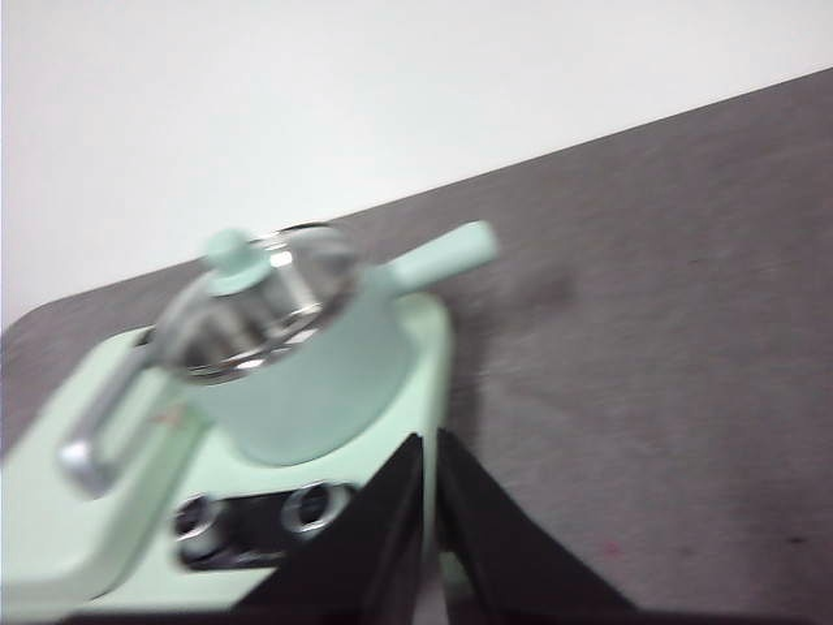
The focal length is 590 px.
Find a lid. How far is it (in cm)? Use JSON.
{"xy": [273, 289], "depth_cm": 39.6}
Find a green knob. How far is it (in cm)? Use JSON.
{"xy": [238, 263], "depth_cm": 37.3}
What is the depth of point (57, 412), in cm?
49.7
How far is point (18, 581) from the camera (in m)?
0.360
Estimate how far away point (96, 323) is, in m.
0.855
